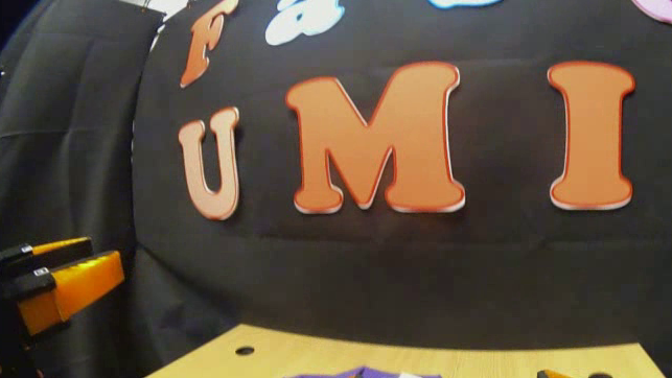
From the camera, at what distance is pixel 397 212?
2.108ft

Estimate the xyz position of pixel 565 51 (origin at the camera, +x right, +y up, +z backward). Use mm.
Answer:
(375, 303, -450)

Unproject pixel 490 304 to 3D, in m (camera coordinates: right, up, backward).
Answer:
(0.311, -0.270, -0.597)

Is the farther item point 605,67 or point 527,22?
point 527,22

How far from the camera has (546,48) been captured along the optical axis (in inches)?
18.40

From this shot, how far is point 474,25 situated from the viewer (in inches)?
20.58

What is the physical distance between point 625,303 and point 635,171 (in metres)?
0.326

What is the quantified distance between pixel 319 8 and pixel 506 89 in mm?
476

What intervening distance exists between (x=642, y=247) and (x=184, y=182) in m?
1.132

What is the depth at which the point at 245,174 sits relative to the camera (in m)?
0.803

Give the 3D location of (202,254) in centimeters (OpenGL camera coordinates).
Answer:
(-40.7, -19.5, -92.3)

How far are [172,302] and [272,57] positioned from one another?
2.800ft

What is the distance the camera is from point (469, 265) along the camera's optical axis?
60.1 cm

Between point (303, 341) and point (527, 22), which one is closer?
point (527, 22)

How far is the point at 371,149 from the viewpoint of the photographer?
635mm

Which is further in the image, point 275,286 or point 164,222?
point 164,222

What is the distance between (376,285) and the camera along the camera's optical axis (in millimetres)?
704

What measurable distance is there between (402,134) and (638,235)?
50.8cm

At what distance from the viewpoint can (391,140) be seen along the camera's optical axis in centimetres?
61.5

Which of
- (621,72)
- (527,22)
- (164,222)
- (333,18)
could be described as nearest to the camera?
(621,72)

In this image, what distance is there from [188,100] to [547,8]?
2.956ft

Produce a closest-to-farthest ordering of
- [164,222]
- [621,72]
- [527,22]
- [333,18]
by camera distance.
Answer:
1. [621,72]
2. [527,22]
3. [333,18]
4. [164,222]

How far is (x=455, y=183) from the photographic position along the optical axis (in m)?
0.576
